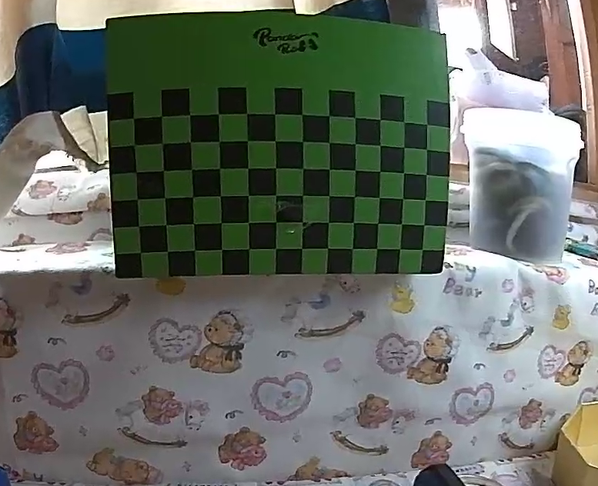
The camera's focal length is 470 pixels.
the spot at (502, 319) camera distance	287 millimeters.
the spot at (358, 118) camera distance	226 millimeters.
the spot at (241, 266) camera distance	229 millimeters.
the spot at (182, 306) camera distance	246 millimeters.
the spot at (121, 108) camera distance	204 millimeters.
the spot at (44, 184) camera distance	328 millimeters.
